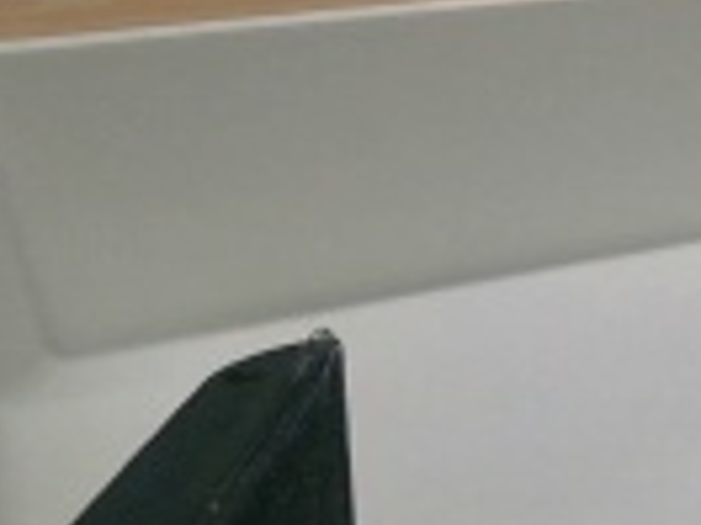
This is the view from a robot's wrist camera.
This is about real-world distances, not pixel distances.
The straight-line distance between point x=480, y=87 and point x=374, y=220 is 0.044 m.
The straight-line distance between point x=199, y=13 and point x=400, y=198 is 0.230 m.
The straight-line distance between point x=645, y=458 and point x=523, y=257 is 0.079 m.
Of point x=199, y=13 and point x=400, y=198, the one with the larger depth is point x=199, y=13.
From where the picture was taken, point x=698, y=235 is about 0.342 m away.
